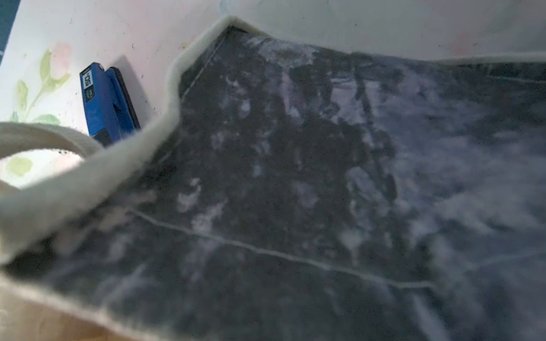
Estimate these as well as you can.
Prompt: Give me the range from the camera to the point at x=259, y=14.
Response: 10 inches

Prompt: Could you estimate how far the point at x=165, y=10 is from the camera?
Response: 12 inches

Prompt: Quick one: depth of the point at x=433, y=31?
Response: 9 inches

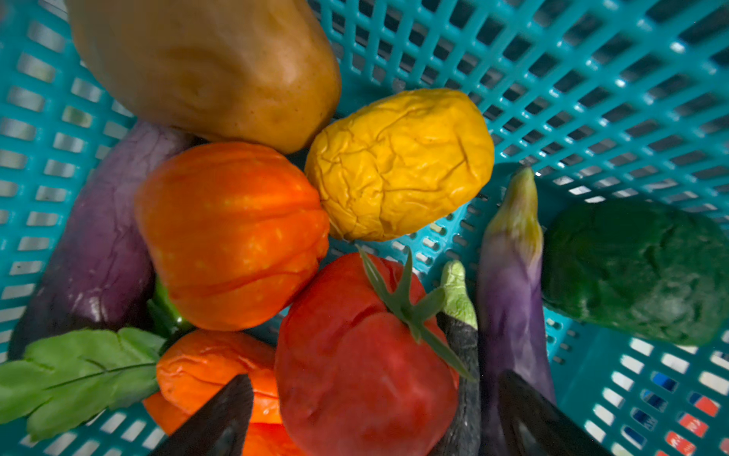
Prompt: Give me the range from the camera to the point at x=560, y=426.
Response: 3 inches

Prompt: Could you estimate how far the point at x=673, y=146 is from the camera?
Response: 4 inches

Prompt: Quick one: depth of the point at x=243, y=220?
Response: 3 inches

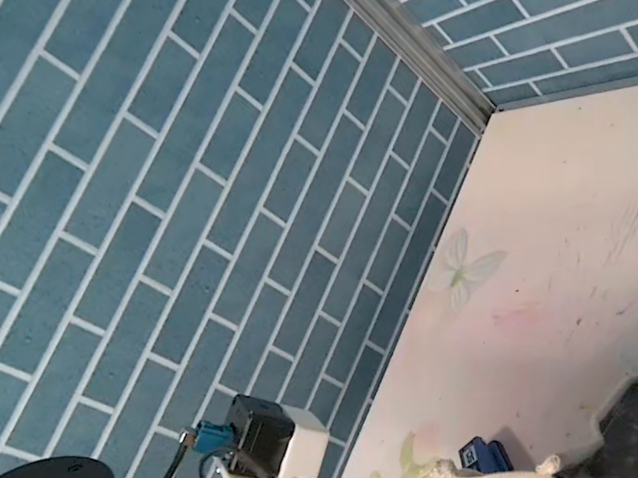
Prompt: Give me the range from the camera to the point at x=71, y=416.
Response: 25 inches

Prompt: Could you estimate how far the point at x=343, y=6 is from the camera?
Response: 31 inches

Prompt: Quick one: depth of the point at x=183, y=71?
Response: 27 inches

